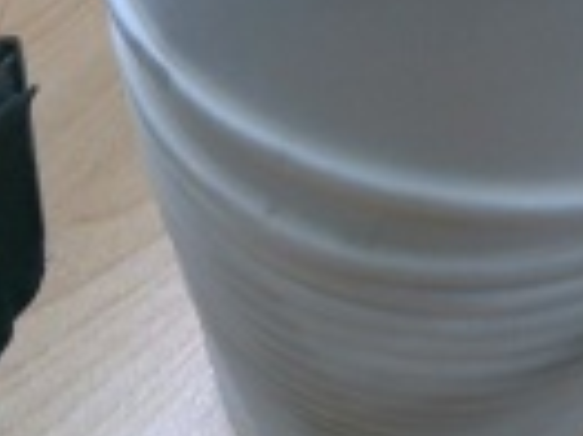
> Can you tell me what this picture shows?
A blurry close-up of a pale, ribbed, cup-like object on a light wood-grain surface, with a dark piece, probably part of the gripper, at the left edge.
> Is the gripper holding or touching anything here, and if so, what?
Nothing that can be seen
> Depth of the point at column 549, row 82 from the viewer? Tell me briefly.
In this image, the depth of the point at column 549, row 82 is roughly 69 mm.
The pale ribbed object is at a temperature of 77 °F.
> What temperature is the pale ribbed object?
77 °F
